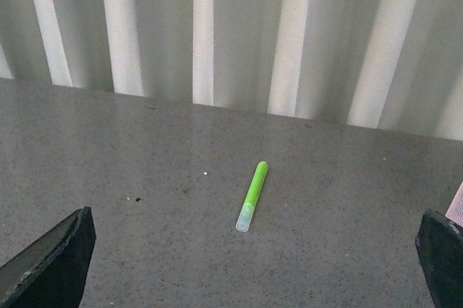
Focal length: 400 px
Operator: After a 70cm push forward along its pointing axis, is the end effector still shy of the green marker at (243,221)?
Robot: No
